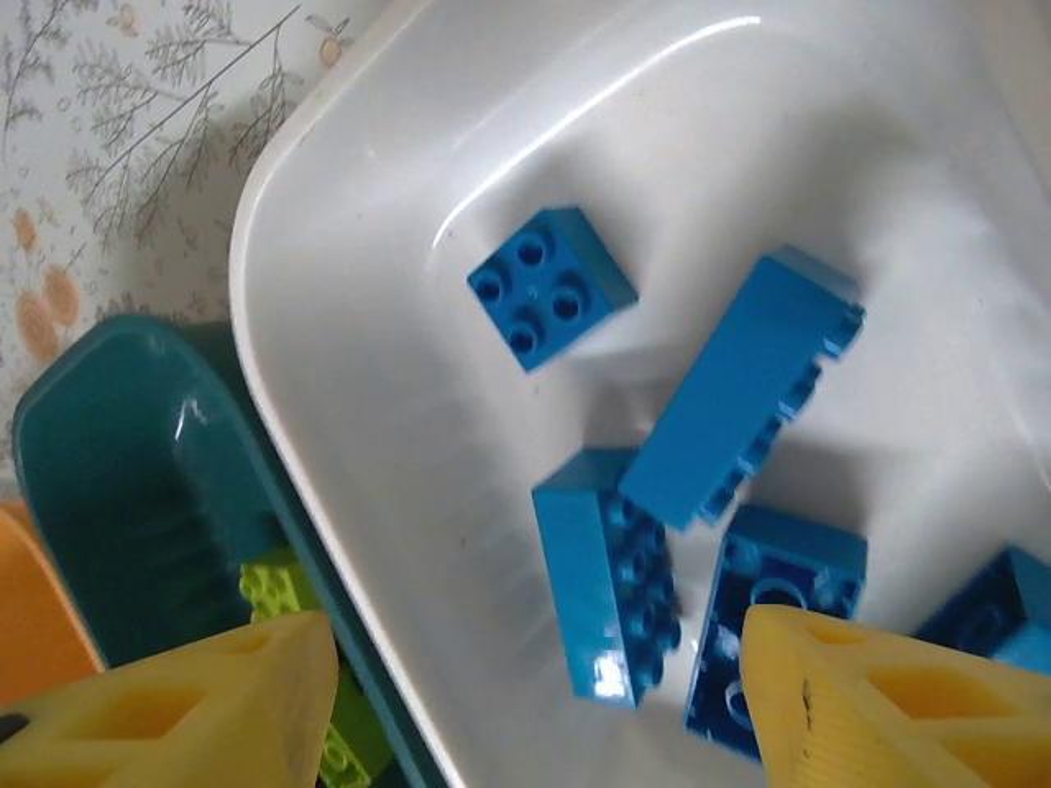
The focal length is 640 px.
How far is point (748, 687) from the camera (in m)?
0.092
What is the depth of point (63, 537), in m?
0.259
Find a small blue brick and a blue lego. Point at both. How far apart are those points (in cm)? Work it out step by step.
Small blue brick: at (608, 558), depth ≈ 16.1 cm
Blue lego: at (552, 283), depth ≈ 16.2 cm
Difference in the image plane ≈ 7.1 cm
Depth difference = 16.2 - 16.1 = 0.1 cm
Distance = √(difference in the image plane² + depth difference²) = √(7.1² + 0.1²) = 7.1 cm
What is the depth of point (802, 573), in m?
0.147
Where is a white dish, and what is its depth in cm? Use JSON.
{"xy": [716, 132], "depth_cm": 14.9}
